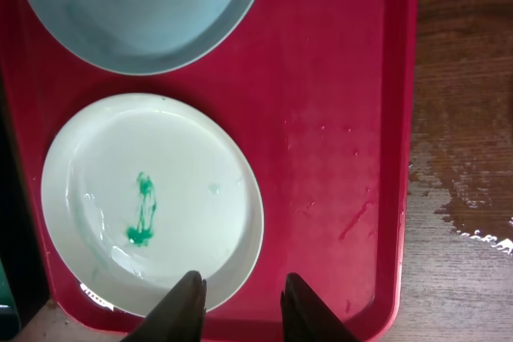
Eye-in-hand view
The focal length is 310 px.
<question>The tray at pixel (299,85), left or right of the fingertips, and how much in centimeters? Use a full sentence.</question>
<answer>Measured left/right from the fingertips, the tray at pixel (299,85) sits 4.2 cm right.</answer>
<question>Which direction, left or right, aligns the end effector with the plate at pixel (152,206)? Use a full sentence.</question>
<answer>The plate at pixel (152,206) lies to the gripper's left.</answer>
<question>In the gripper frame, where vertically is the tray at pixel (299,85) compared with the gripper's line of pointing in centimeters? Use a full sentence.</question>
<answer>Looking through the wrist camera, the vertical separation between the gripper's forward line and the tray at pixel (299,85) is 3.5 cm up.</answer>
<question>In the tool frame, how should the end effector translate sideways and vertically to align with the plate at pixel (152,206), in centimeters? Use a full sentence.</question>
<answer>The in-plane displacement from the gripper axis to the plate at pixel (152,206) amounts to 7.6 cm left and 6.4 cm down.</answer>
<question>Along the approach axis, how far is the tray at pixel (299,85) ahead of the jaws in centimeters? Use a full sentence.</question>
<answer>The tray at pixel (299,85) lies ahead of the gripper tips, along the gripper axis, by 16.0 cm.</answer>
